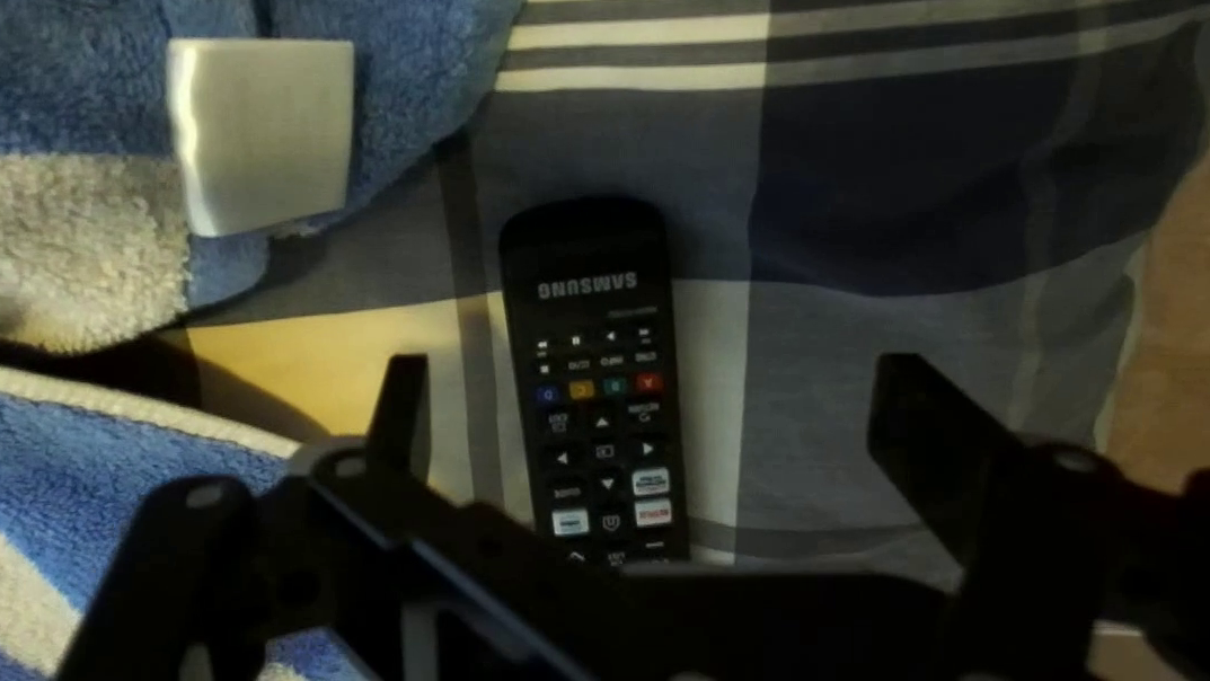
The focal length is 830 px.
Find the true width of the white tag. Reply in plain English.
0.034 m, roughly.

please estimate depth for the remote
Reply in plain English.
Depth: 0.214 m.

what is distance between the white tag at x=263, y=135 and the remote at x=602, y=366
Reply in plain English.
Approximately 0.105 m.

